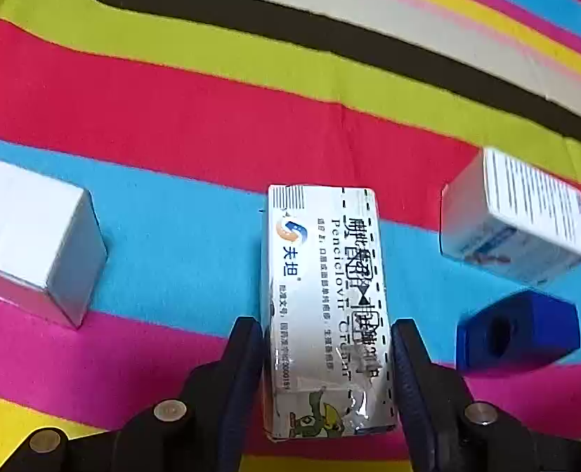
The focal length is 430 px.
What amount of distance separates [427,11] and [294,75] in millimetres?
166

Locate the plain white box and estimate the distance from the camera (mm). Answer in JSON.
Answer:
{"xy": [29, 246], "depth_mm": 107}

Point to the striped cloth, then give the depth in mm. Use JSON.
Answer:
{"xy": [190, 101], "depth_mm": 198}

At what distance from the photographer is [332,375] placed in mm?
108

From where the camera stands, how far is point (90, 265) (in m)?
0.138

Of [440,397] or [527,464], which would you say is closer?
[527,464]

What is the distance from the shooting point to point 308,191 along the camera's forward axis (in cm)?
12.7

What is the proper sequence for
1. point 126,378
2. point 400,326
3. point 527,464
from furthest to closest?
point 126,378
point 400,326
point 527,464

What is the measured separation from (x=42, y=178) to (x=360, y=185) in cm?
13.8

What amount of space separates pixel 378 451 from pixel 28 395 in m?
0.129

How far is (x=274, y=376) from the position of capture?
0.107 metres

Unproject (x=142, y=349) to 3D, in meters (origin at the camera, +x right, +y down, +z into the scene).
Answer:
(-0.053, 0.041, 0.145)

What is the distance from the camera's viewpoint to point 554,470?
0.062 metres

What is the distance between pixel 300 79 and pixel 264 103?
1.16 inches

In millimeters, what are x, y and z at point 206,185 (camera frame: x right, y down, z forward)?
(-36, -21, 181)

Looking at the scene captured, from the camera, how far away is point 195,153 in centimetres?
18.6

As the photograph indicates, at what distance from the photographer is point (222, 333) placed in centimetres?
15.5

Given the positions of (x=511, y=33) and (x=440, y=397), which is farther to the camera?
(x=511, y=33)

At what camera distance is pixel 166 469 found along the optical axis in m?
0.067
